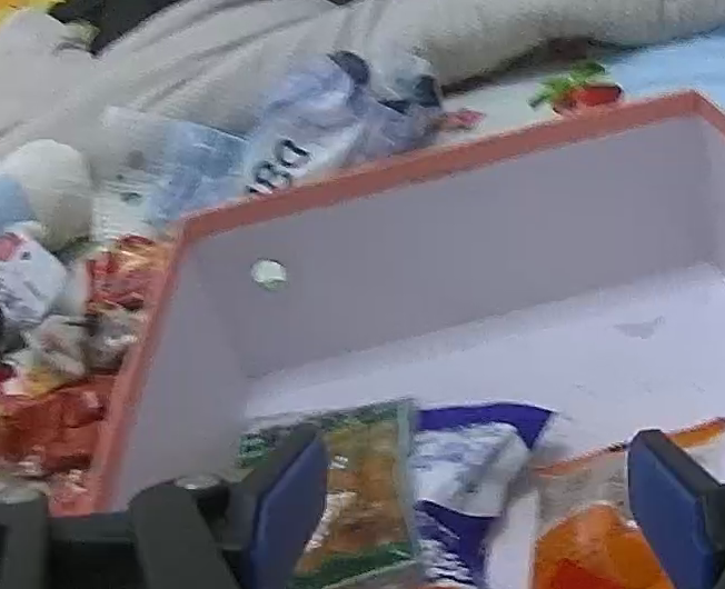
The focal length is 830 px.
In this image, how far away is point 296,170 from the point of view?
0.65m

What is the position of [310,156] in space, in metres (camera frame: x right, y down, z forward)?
(-0.042, -0.110, 0.657)

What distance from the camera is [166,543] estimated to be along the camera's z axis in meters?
0.08

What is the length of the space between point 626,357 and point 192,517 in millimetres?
387

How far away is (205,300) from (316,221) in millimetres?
79

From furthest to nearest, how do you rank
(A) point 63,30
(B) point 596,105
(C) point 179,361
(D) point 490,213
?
1. (A) point 63,30
2. (B) point 596,105
3. (D) point 490,213
4. (C) point 179,361

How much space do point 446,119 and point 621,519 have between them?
0.53 m

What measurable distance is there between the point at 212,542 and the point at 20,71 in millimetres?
1156

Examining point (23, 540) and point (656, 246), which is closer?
point (23, 540)

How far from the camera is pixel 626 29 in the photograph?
0.76 meters

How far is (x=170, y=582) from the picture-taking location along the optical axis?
7.6 centimetres

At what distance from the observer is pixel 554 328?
0.48 metres

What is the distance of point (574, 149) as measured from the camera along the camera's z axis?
1.467 ft

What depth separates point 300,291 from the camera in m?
0.49

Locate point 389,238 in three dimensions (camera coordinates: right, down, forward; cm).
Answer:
(1.6, -3.2, 47.4)

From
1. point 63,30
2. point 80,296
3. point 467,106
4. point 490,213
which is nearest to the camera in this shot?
point 490,213

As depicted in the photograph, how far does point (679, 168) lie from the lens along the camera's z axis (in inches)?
17.69

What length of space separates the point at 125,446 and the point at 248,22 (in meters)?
0.67

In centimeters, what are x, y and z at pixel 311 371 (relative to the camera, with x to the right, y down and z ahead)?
(-3.2, 4.8, 51.0)

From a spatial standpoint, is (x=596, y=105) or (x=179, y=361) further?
(x=596, y=105)

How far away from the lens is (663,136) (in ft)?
1.44

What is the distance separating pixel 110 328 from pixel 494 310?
0.26 metres

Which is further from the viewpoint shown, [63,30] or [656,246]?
[63,30]
